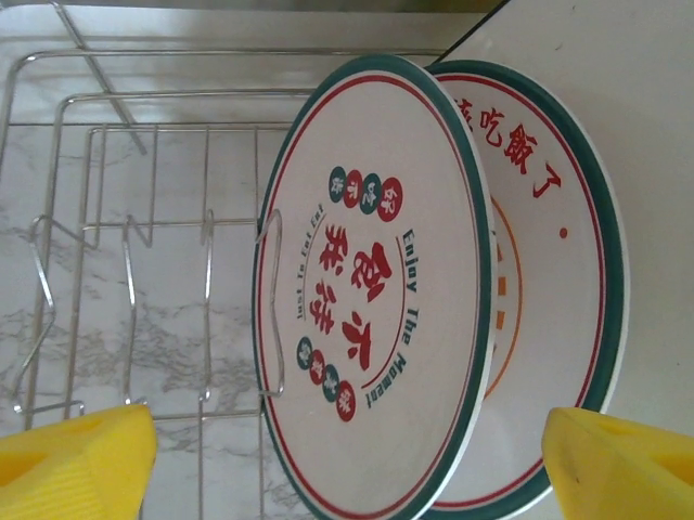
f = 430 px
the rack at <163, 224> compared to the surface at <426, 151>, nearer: the surface at <426, 151>
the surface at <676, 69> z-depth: 11.7 centimeters
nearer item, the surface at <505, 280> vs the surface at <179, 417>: the surface at <505, 280>
